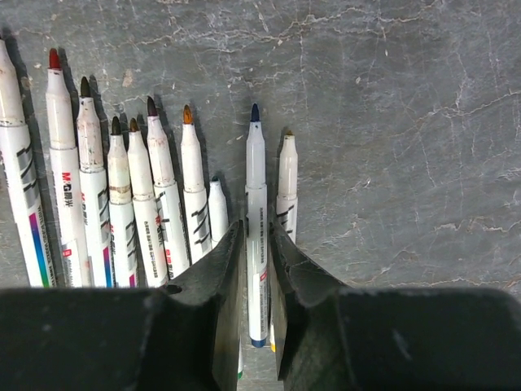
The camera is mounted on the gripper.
The pen located at 15,140, relative to the gripper: left side or right side?
Answer: Left
how far is the pen located at 15,140 in front of gripper along the direction its pointing
Answer: Approx. 1.0 cm
